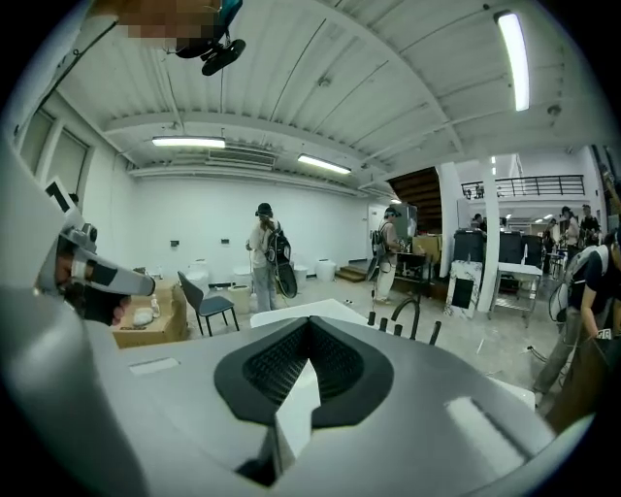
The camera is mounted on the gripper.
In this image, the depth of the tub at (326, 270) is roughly 3.72 m.
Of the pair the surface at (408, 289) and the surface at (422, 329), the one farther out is the surface at (408, 289).
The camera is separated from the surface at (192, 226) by 2.76 m.
